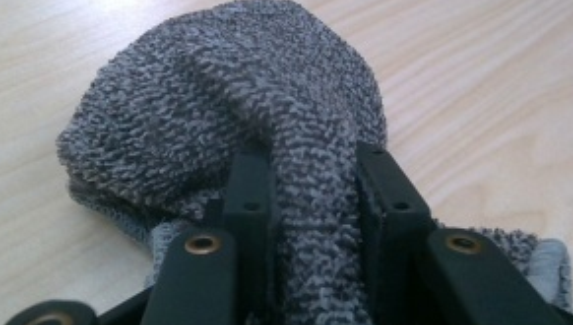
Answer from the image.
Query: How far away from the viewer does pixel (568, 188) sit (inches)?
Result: Somewhere near 6.7 in.
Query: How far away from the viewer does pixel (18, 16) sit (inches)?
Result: Somewhere near 7.1 in.
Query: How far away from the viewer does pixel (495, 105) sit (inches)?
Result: Somewhere near 7.5 in.
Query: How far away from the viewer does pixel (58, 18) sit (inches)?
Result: Somewhere near 7.3 in.
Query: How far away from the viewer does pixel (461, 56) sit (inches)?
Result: Somewhere near 8.1 in.
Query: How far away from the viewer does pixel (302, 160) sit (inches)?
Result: Somewhere near 3.4 in.
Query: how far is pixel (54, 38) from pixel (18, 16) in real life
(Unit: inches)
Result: Estimated: 0.9 in.
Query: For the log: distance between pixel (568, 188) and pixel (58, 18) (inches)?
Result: Looks like 8.9 in.
